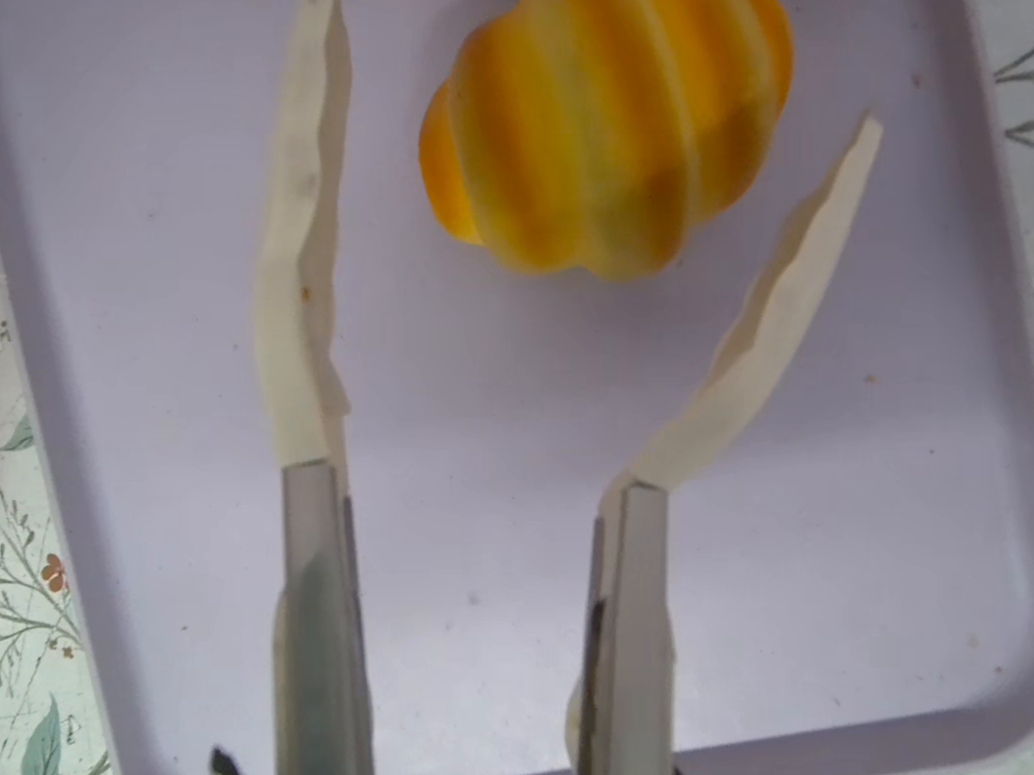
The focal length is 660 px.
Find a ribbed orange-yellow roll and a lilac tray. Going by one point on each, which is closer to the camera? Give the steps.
Ribbed orange-yellow roll: at (606, 103), depth ≈ 13.4 cm
Lilac tray: at (875, 565), depth ≈ 17.7 cm
Comparison: 13.4 < 17.7
Closer to the camera: ribbed orange-yellow roll
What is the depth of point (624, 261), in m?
0.155
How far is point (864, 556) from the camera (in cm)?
17.7
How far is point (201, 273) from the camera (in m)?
0.199
